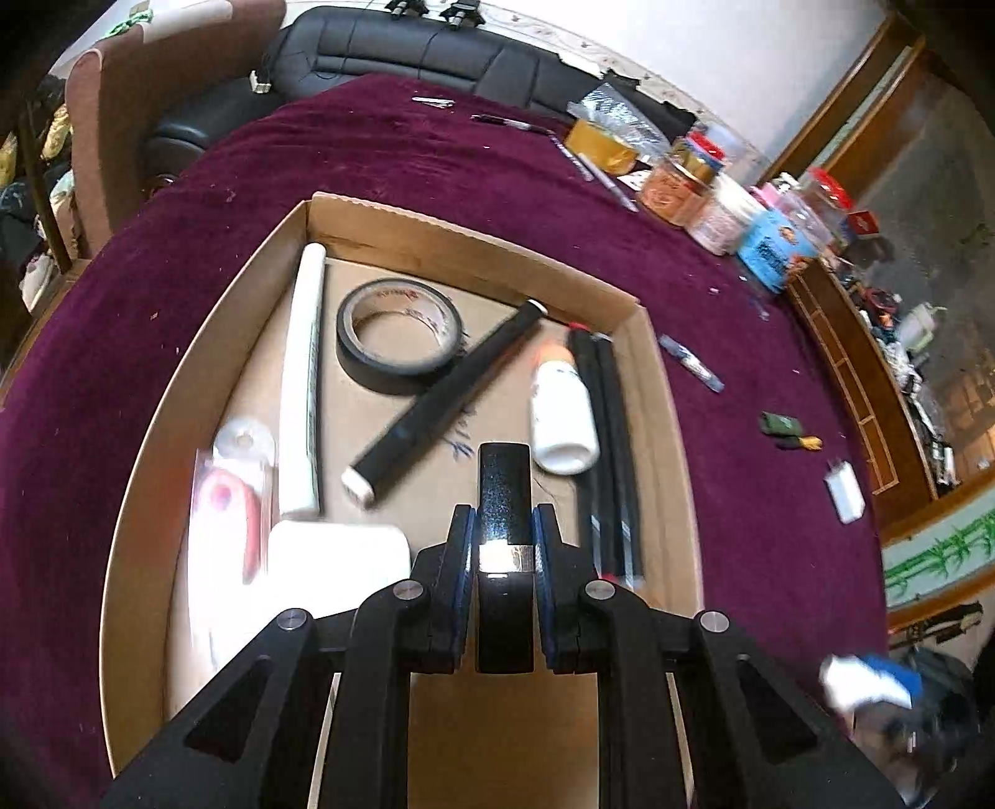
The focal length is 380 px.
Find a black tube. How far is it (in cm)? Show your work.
Location: (445, 401)
Opposite edges: (432, 386), (459, 413)
Size in the image = √((459 - 432)² + (413 - 386)²) = 38 px
Real size ≈ 1.6 cm
Distance from the camera = focal length × real size / size in the image = 380 × 1.6 / 38 = 16.0 cm
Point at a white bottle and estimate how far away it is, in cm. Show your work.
Location: (563, 408)
Opposite edges: (530, 413), (591, 402)
Size in the image = √((591 - 530)² + (413 - 402)²) = 62 px
Real size ≈ 2.8 cm
Distance from the camera = focal length × real size / size in the image = 380 × 2.8 / 62 = 17.2 cm
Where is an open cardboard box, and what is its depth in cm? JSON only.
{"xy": [472, 239], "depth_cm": 18.0}
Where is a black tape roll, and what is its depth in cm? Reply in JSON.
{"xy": [398, 339], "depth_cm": 17.2}
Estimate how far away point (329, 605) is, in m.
0.093
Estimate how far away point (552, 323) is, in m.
0.216
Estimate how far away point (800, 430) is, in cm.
28.9
